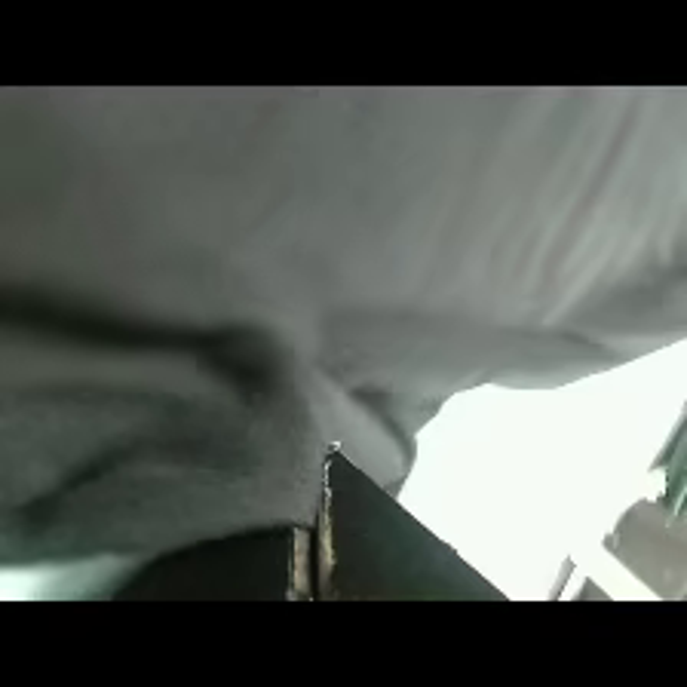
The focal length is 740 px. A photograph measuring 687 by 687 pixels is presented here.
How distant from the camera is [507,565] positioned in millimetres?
506

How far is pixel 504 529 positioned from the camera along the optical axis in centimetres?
46.7
